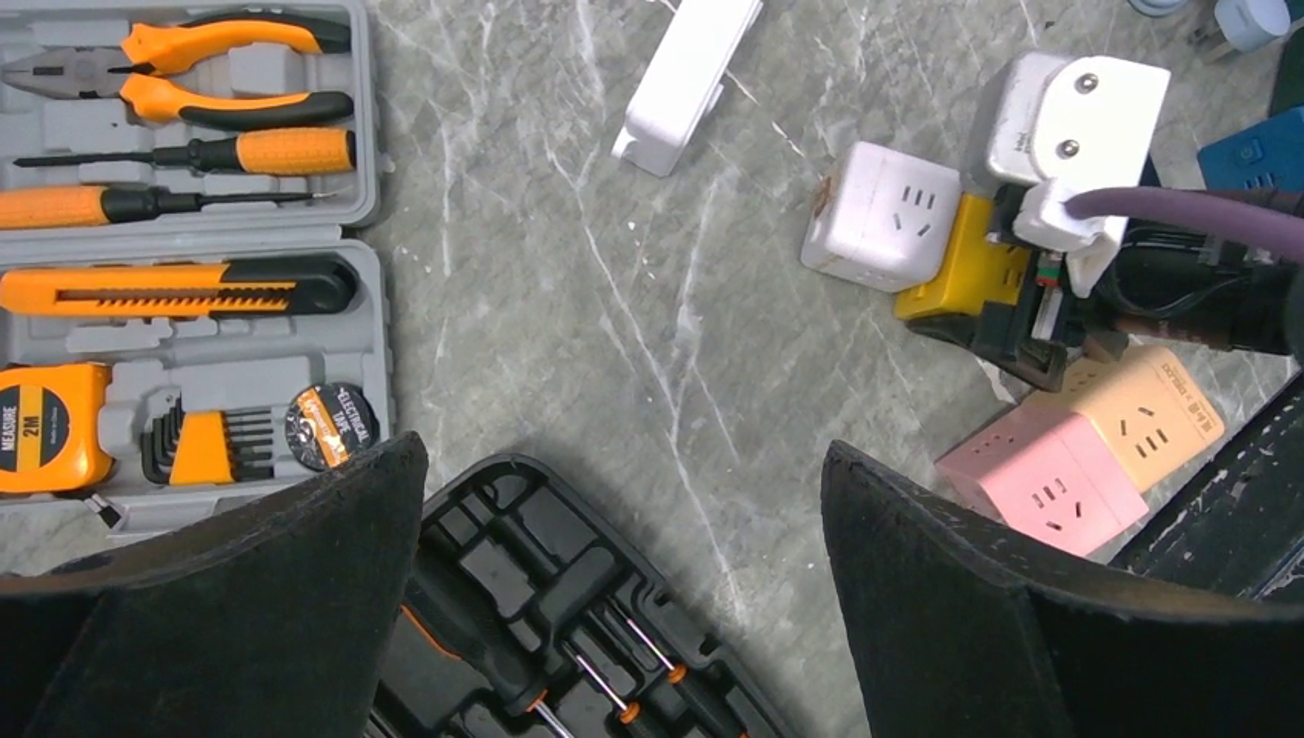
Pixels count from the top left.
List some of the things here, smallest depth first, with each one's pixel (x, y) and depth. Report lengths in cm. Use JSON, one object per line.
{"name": "white cube", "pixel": [883, 220], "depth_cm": 30.5}
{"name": "black screwdriver", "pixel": [451, 611], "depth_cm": 30.8}
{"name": "pink cube", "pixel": [1044, 472], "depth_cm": 31.0}
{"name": "orange handled screwdriver", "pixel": [62, 206], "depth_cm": 31.6}
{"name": "orange utility knife", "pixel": [296, 285], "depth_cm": 32.1}
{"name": "gray plastic tool case", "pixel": [254, 362], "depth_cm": 32.6}
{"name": "orange handled pliers", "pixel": [134, 71], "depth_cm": 32.7}
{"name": "electrical tape roll", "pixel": [326, 425], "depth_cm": 32.7}
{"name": "orange handled screwdriver", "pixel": [292, 151], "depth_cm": 32.8}
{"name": "black plastic tool case", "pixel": [551, 566], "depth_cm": 33.0}

